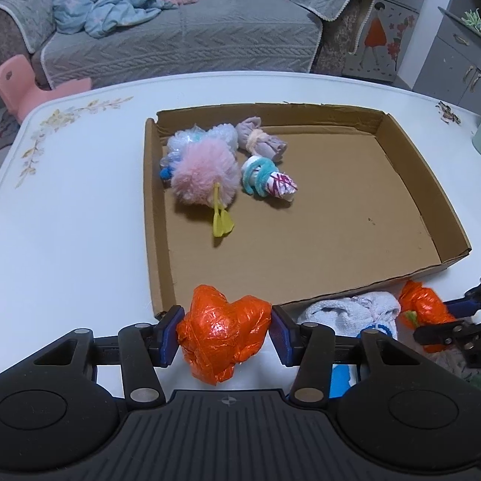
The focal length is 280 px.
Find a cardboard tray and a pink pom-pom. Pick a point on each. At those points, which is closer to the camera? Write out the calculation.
Cardboard tray: at (370, 219), depth ≈ 28.1 cm
Pink pom-pom: at (207, 164), depth ≈ 22.6 cm
Depths: 22.6 < 28.1
Answer: pink pom-pom
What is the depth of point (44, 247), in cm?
25.5
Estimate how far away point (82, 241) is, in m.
0.260
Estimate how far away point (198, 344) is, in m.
0.107
